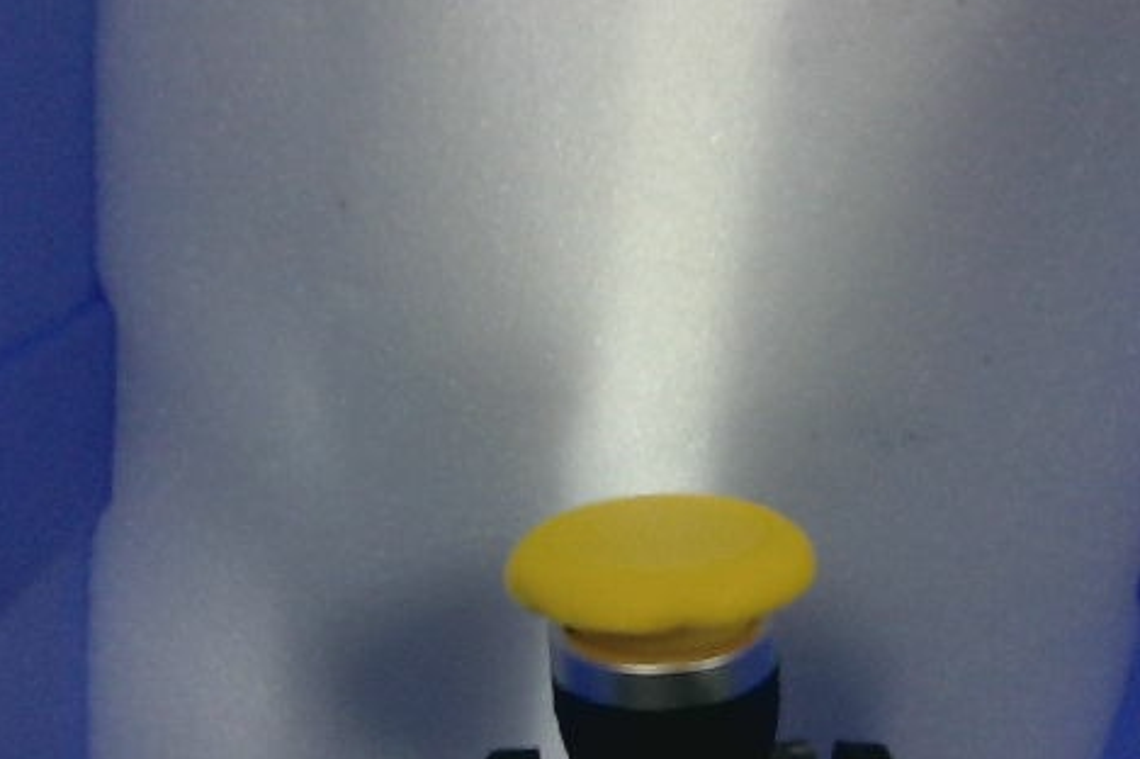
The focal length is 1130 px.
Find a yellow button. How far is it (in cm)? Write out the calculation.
Position in the image: (650, 565)
Edges: (506, 574), (814, 553)
Span in the image = sqrt((814 - 506)^2 + (574 - 553)^2) = 309 px
Actual span ≈ 4.0 cm
Distance from the camera = focal length * actual span / span in the image = 1130 * 4.0 / 309 = 14.6 cm
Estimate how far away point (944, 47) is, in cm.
16.7
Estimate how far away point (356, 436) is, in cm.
17.6
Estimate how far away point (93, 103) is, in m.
0.157
